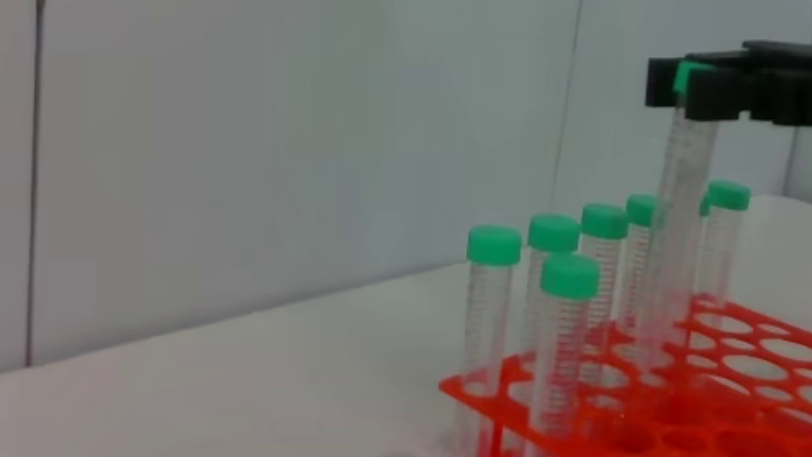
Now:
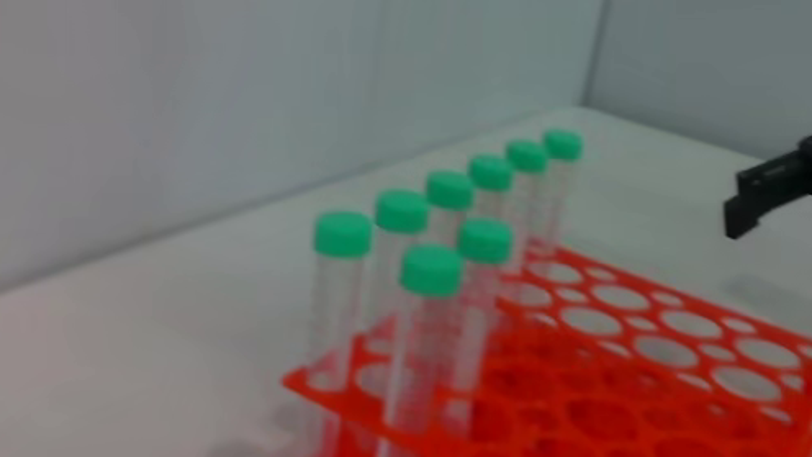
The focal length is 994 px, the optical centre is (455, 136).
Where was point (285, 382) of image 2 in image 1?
[441, 387]
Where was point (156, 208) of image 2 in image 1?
[350, 258]
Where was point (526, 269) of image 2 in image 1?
[691, 318]
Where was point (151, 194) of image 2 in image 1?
[346, 243]
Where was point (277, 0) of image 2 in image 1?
[465, 71]
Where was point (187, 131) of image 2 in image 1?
[380, 188]
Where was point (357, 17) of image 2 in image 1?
[543, 91]
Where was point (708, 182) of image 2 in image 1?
out of view
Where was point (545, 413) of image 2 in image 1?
[693, 437]
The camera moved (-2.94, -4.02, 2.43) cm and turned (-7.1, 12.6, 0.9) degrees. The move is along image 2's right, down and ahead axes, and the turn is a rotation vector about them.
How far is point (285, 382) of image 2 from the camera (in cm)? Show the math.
Same point in image 1: (441, 387)
Lens distortion: small
Corrected for the turn = (441, 387) rotated by (7.1, -12.6, -0.9) degrees = (224, 266)
Disparity in y = 266 − 382 = -116 px
Pixels from centre = 266 − 136 = 130 px
Depth = (focal length × move down − pixels from centre × move ahead) ÷ disparity = (994 × (-4.02) − 130 × 2.43) ÷ (-116) = (-3995.88 − 315.9) ÷ (-116) = -4311.78 ÷ (-116) = 37.2 cm
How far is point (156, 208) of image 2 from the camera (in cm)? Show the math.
Same point in image 1: (350, 258)
Lens distortion: small
Corrected for the turn = (350, 258) rotated by (7.1, -12.6, -0.9) degrees = (122, 140)
Disparity in y = 140 − 208 = -68 px
Pixels from centre = 140 − 136 = 4 px
Depth = (focal length × move down − pixels from centre × move ahead) ÷ disparity = (994 × (-4.02) − 4 × 2.43) ÷ (-68) = (-3995.88 − 9.72) ÷ (-68) = -4005.6 ÷ (-68) = 58.9 cm
